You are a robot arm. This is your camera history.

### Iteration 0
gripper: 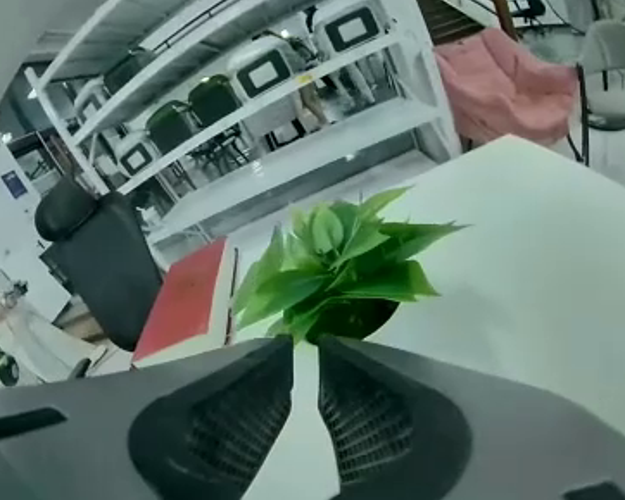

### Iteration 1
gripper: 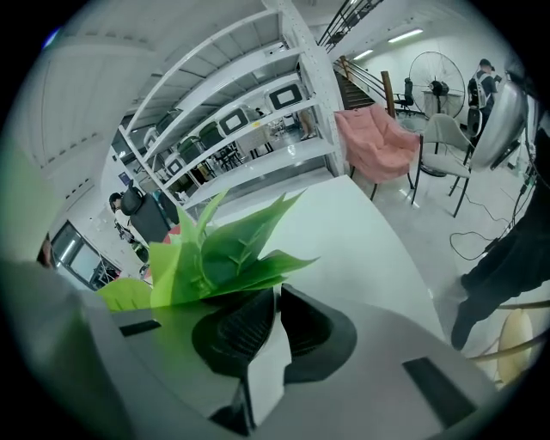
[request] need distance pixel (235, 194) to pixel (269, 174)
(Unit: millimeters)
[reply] 685 mm
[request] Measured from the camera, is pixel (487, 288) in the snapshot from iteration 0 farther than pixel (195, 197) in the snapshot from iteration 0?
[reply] No
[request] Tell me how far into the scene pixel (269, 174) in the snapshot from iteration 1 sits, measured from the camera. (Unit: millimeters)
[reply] 1907 mm
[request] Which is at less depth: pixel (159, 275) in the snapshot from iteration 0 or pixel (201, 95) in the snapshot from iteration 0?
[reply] Pixel (159, 275) in the snapshot from iteration 0
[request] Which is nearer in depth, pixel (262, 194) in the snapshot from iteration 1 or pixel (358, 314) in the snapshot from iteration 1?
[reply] Pixel (358, 314) in the snapshot from iteration 1
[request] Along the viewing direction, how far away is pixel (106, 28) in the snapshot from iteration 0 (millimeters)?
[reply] 850 mm
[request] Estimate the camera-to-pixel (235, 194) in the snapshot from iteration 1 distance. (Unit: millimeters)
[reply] 2142 mm
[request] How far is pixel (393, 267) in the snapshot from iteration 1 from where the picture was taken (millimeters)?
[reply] 152 mm
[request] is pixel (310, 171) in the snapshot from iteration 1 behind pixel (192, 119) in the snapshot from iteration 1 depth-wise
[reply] Yes
